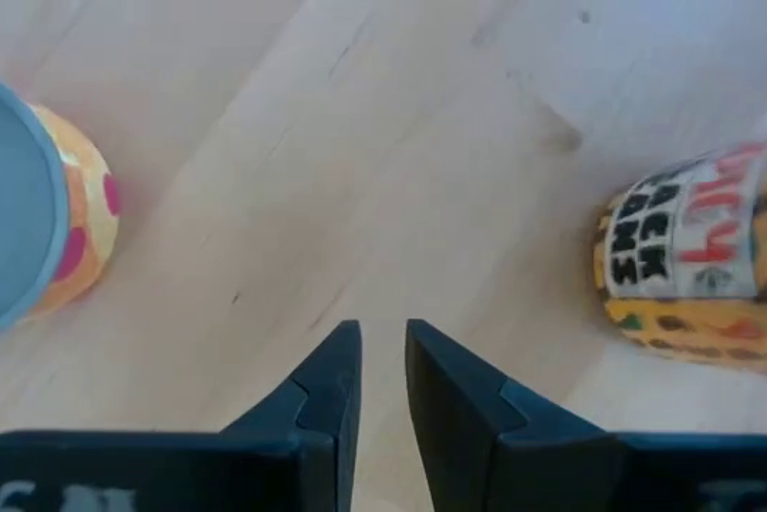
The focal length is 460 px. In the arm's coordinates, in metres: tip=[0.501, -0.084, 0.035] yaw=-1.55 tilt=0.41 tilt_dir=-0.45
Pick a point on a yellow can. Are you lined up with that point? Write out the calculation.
Yellow can: at (700, 263)
Where the gripper would land: (351, 325)
Offset right in the picture ≈ 0.071 m
Offset up in the picture ≈ 0.019 m
Picture right, in the arm's axes = (cos(yaw), sin(yaw)) = (cos(-1.55), sin(-1.55)) = (0.021, -1.000)
Picture up, in the arm's axes = (-sin(yaw), cos(yaw)) = (1.000, 0.021)
Move = offset right · picture right + offset up · picture up = 0.071 · (0.021, -1.000) + 0.019 · (1.000, 0.021) = (0.020, -0.071) m
Goal = tip + move = (0.501, -0.084) + (0.020, -0.071) = (0.521, -0.155) m
Length of the move = √(0.020² + (-0.071)²) = 0.074 m
Lined up (within 0.02 m)? 0.074 ≥ 0.02, so no
